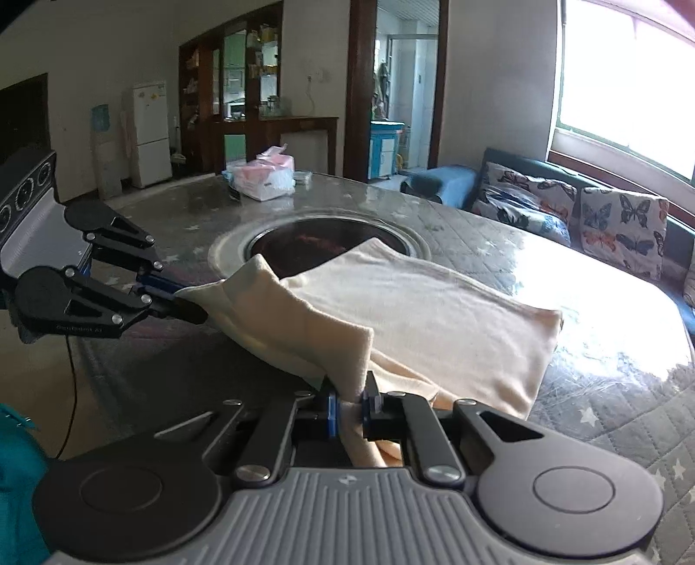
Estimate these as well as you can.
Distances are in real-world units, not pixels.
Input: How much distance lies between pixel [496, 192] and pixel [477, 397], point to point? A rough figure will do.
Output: 180 centimeters
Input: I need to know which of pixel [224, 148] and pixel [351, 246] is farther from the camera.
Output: Pixel [224, 148]
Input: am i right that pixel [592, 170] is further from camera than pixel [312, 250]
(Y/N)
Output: Y
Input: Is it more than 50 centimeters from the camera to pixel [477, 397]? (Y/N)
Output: N
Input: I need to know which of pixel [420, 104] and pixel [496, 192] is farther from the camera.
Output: Pixel [420, 104]
